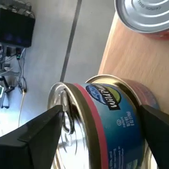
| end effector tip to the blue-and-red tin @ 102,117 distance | 17 mm |
